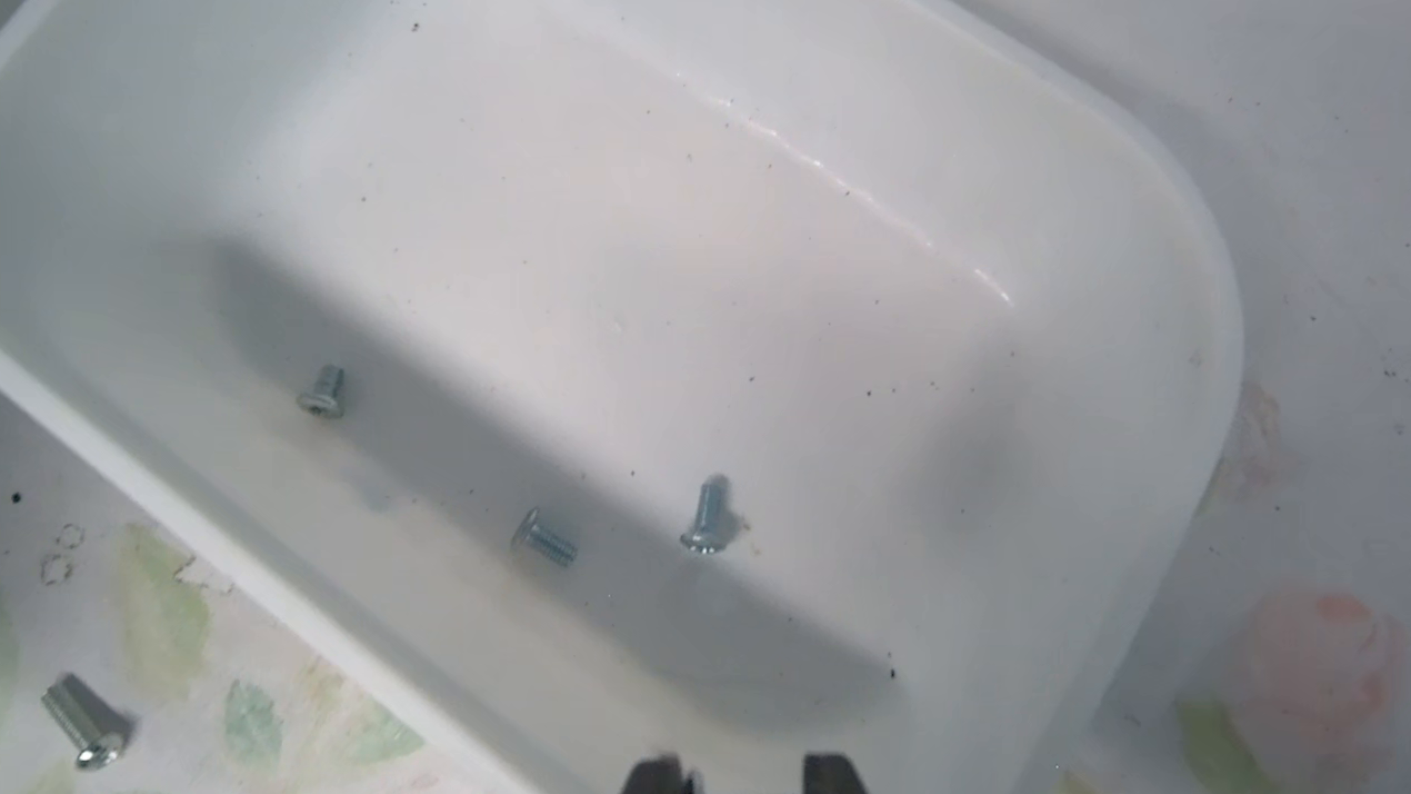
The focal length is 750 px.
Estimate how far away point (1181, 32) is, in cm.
23.1
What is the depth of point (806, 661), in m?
0.19
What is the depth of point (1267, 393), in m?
0.21
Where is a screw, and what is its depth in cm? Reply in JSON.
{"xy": [93, 727], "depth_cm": 19.3}
